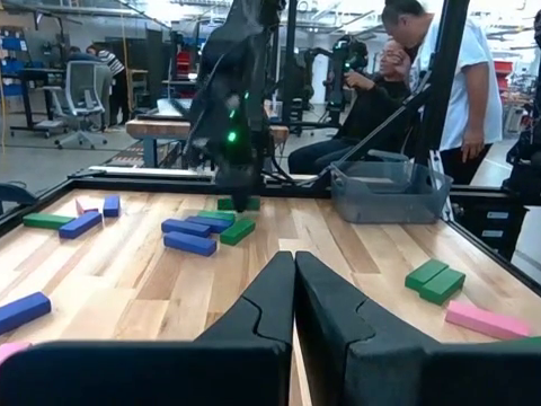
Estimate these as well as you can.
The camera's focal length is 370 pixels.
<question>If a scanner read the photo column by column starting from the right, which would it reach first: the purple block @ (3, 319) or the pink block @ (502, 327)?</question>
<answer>the pink block</answer>
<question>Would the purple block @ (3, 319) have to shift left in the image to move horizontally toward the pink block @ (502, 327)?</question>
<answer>no</answer>
